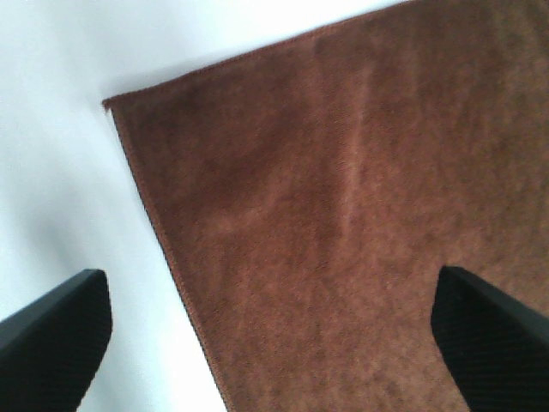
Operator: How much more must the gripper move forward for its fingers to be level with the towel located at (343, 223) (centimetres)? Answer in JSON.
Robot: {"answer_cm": 13.3}
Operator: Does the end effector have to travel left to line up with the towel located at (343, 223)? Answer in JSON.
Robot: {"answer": false}
